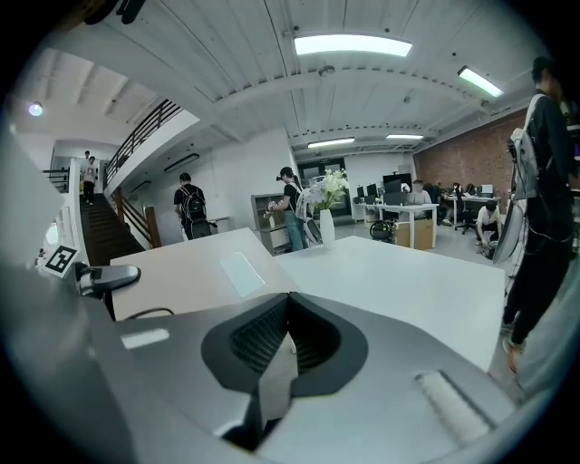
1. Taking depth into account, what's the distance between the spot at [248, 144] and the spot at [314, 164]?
2505 mm.
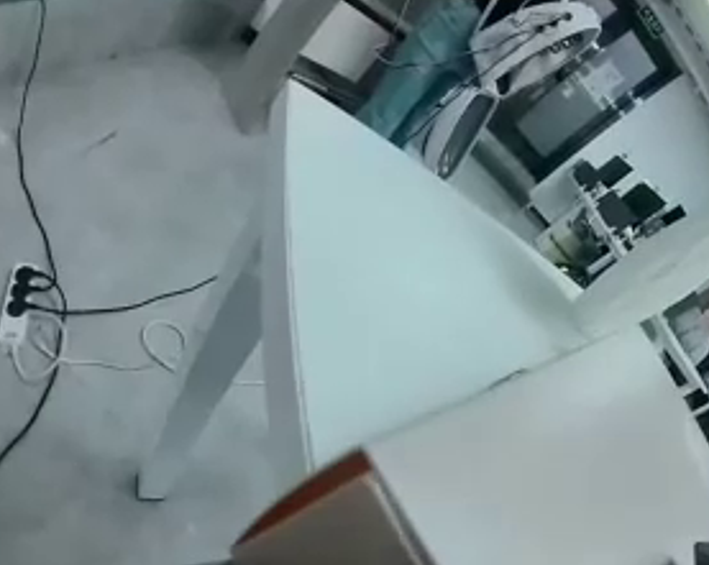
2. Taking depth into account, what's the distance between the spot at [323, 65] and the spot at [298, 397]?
2015 mm.
